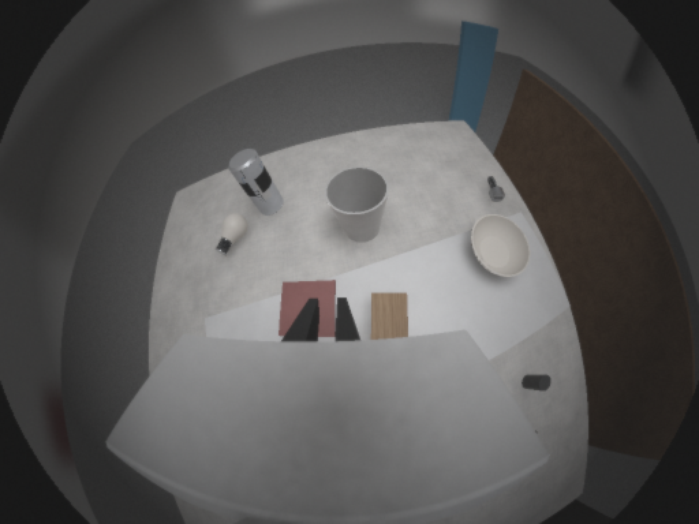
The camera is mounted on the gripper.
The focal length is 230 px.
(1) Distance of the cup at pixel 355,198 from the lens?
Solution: 14.3 in
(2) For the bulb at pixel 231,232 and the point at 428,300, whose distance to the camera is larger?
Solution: the bulb at pixel 231,232
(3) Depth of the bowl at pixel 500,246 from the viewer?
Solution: 13.1 in
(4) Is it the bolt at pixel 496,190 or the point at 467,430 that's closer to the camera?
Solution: the point at 467,430
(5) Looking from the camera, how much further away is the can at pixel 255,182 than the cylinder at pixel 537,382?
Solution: 5.1 in
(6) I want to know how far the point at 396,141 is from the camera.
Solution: 18.4 in
